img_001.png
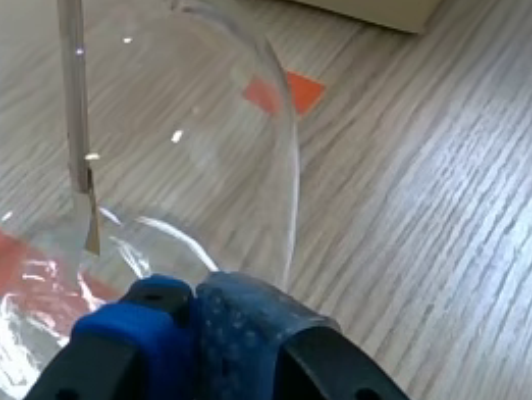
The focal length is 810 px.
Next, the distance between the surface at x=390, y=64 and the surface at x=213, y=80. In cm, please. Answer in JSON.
{"answer_cm": 15.9}
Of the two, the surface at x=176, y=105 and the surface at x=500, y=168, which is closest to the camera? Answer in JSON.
{"answer": "surface at x=176, y=105"}
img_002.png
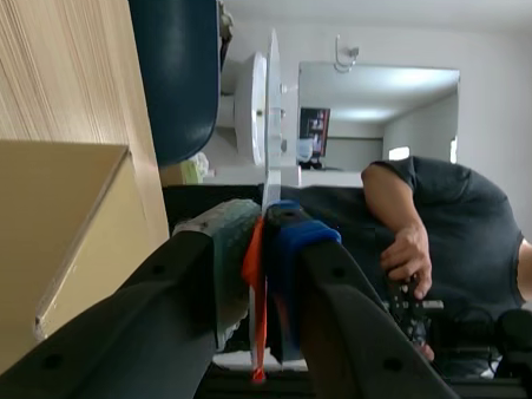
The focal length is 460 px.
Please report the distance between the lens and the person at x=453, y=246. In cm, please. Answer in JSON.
{"answer_cm": 94.3}
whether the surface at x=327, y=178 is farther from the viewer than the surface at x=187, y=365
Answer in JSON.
{"answer": true}
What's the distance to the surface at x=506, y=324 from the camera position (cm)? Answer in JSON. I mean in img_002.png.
{"answer_cm": 90.4}
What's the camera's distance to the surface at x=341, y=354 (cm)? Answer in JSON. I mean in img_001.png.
{"answer_cm": 10.0}
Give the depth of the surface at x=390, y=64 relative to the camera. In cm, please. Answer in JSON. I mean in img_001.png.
{"answer_cm": 29.9}
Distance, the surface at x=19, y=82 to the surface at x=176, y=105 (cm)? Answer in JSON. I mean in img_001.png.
{"answer_cm": 2.8}
